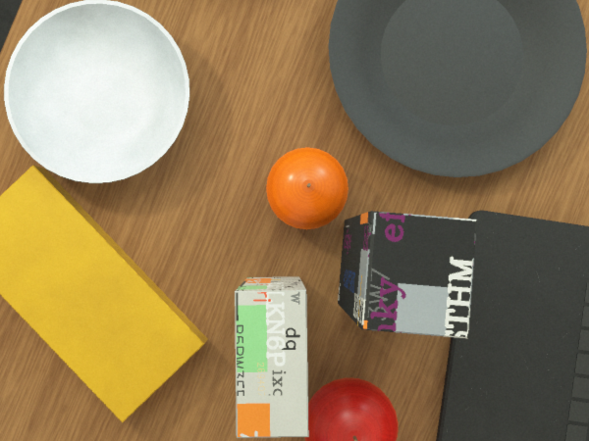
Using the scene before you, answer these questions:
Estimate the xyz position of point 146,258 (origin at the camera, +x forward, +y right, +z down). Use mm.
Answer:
(611, -120, 31)

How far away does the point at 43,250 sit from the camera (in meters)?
0.579

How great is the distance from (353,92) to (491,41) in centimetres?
12.4

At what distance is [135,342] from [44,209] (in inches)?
4.93

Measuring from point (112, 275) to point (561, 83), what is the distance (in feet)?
1.269

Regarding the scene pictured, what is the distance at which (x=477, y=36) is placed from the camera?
2.025 ft

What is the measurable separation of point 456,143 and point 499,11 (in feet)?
0.382

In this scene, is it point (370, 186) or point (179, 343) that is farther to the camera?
point (370, 186)

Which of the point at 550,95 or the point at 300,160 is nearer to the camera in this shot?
the point at 300,160

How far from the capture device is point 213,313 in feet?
2.004

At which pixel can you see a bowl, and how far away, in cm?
(96,91), 61.0 cm

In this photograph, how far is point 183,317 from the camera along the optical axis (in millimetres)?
595

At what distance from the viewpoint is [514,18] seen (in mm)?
618

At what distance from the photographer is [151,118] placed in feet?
2.000

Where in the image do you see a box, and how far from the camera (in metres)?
[271,358], 0.440 metres

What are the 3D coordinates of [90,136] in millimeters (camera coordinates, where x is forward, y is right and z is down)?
(609, -166, -68)

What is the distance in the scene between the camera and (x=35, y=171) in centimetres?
58.1

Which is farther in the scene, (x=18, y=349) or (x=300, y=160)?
(x=18, y=349)

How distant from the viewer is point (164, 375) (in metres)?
0.578
